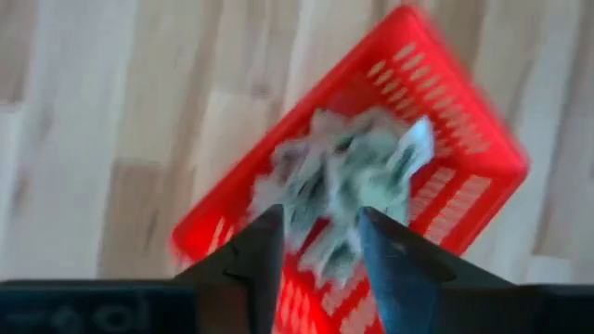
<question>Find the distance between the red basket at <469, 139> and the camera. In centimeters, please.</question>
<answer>17.6cm</answer>
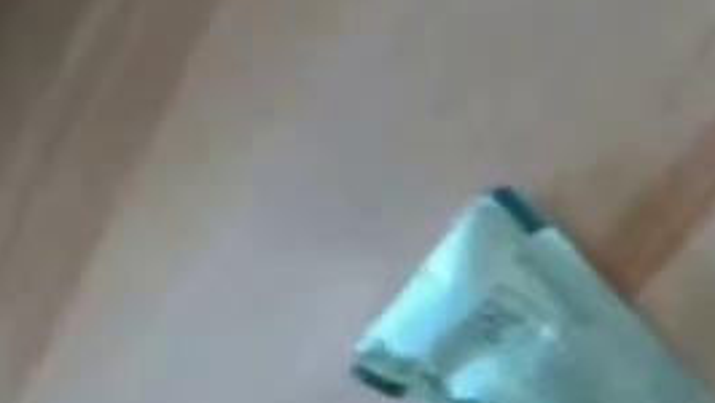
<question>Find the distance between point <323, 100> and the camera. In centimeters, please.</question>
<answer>10.7cm</answer>
